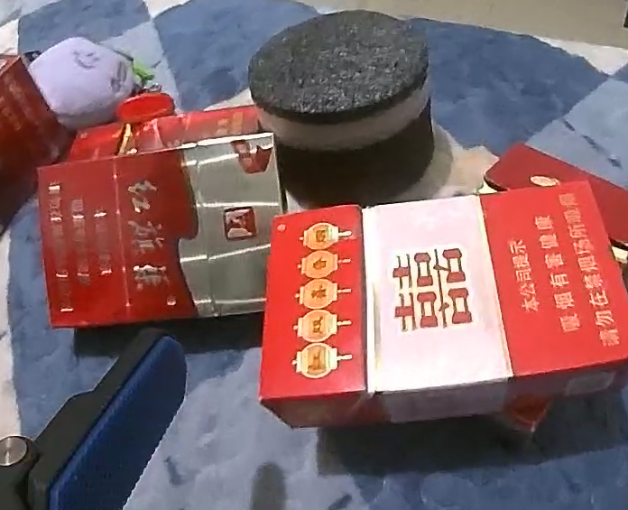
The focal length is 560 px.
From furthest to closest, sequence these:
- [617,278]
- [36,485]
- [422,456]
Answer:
[422,456]
[617,278]
[36,485]

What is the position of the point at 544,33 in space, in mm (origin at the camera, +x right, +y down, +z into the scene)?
(647, -620, 1451)

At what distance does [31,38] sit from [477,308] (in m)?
0.437

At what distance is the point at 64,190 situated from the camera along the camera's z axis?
21.1 cm

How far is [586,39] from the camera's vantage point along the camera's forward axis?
4.674 feet

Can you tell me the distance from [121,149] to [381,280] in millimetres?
154

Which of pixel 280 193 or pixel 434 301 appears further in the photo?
pixel 280 193

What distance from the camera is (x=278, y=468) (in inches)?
7.08

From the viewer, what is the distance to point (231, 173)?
20.4cm

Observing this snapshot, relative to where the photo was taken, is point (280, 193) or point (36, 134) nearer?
point (280, 193)

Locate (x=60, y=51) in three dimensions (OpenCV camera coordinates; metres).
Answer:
(-0.156, -0.114, 0.307)

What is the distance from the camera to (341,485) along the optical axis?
173mm

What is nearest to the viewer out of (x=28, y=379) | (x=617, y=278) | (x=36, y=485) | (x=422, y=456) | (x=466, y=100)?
(x=36, y=485)

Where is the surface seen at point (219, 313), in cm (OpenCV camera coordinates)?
(-3.4, 2.1, 20.4)

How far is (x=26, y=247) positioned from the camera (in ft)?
0.869

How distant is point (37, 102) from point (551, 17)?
1624 mm

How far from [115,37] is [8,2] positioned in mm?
195

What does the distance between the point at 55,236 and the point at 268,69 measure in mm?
111

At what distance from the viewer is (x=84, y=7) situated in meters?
0.441

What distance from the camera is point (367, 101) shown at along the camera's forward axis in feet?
0.683

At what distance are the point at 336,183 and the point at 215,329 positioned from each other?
0.075 metres

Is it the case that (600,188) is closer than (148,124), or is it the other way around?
(600,188)

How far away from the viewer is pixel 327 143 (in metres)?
0.218
